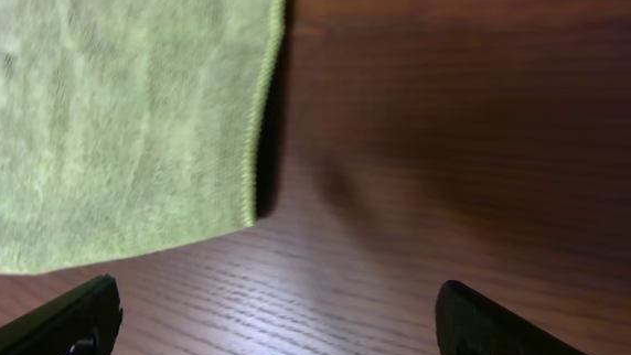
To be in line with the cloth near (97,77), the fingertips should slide 4.0 inches left.
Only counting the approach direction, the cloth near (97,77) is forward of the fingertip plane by 5.3 inches.
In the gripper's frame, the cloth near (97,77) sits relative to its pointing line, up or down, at 1.5 inches up.
